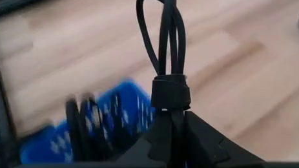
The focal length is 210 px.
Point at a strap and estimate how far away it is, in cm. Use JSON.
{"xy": [170, 91], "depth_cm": 9.8}
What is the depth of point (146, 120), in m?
0.20
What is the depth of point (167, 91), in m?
0.10
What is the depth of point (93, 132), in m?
0.18
